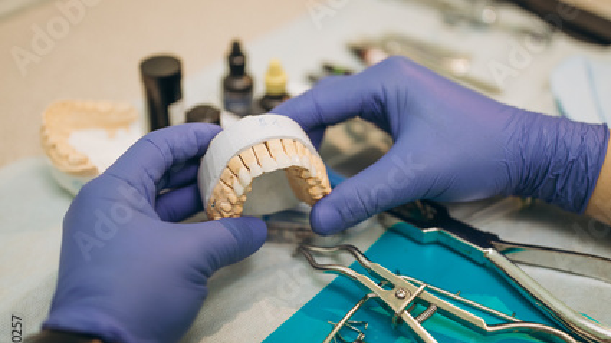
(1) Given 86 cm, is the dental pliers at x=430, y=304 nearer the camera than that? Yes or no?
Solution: yes
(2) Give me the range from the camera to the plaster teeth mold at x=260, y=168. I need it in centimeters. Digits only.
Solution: 36
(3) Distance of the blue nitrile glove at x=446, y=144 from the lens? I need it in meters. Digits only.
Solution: 0.41
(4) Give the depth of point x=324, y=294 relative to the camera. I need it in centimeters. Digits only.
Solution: 39
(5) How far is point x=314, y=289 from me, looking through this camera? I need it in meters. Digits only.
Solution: 0.40
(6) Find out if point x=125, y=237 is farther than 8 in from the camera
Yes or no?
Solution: yes
